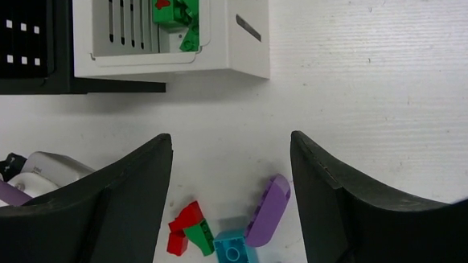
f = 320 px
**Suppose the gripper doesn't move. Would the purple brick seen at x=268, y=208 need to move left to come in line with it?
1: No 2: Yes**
2: Yes

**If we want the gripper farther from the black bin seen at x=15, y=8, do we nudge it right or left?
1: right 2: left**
1: right

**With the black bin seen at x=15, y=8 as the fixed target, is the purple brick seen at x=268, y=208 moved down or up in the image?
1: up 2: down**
1: up

